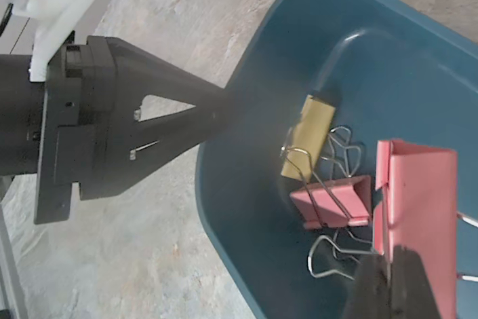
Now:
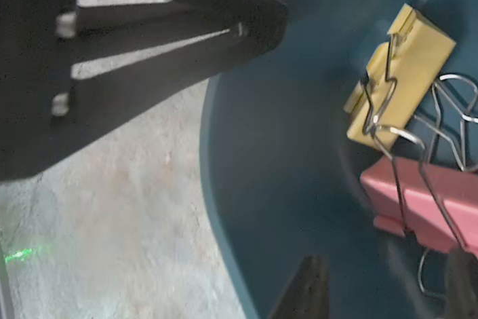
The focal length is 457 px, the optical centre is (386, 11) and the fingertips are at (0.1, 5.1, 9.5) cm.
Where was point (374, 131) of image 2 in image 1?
[296, 169]
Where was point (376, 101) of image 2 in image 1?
[295, 150]
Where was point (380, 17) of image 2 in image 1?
[295, 105]
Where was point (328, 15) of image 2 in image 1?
[264, 106]
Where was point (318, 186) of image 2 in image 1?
[270, 209]
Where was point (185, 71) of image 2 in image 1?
[188, 139]
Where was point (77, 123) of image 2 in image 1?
[140, 162]
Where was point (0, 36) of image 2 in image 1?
[115, 116]
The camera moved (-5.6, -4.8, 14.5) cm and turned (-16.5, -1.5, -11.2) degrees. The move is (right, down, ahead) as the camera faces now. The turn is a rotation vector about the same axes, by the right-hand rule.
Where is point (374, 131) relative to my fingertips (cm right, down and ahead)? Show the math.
Match in image 1: (296, 169)
Lens distortion: small, but non-square pixels can throw off triangulation
Estimated depth ≈ 17.6 cm
Right of the camera ≈ -0.5 cm
Down from the camera ≈ 4.3 cm
Offset = (right, down, depth) − fingertips = (-0.5, 4.3, 17.6) − (0.1, 5.1, 9.5) = (-0.6, -0.8, 8.1) cm
Between the fingers? no
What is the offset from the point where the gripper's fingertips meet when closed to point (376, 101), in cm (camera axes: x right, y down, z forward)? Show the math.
Match in image 1: (295, 150)
Lens distortion: small, but non-square pixels can throw off triangulation
Estimated depth ≈ 17.5 cm
Right of the camera ≈ -0.4 cm
Down from the camera ≈ 3.2 cm
Offset = (right, down, depth) − fingertips = (-0.4, 3.2, 17.5) − (0.1, 5.1, 9.5) = (-0.5, -1.9, 8.0) cm
Between the fingers? no
